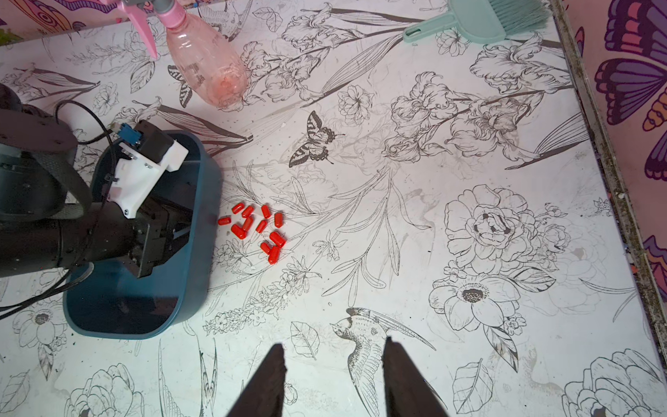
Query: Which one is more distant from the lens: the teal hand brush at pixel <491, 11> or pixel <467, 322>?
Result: teal hand brush at pixel <491, 11>
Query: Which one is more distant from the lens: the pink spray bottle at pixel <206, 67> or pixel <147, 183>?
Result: pink spray bottle at pixel <206, 67>
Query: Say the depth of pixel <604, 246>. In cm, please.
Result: 30.3
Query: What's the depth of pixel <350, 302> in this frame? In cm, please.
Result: 33.4
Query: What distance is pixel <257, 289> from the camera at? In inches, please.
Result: 14.0
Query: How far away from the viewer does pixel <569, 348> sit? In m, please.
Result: 0.285
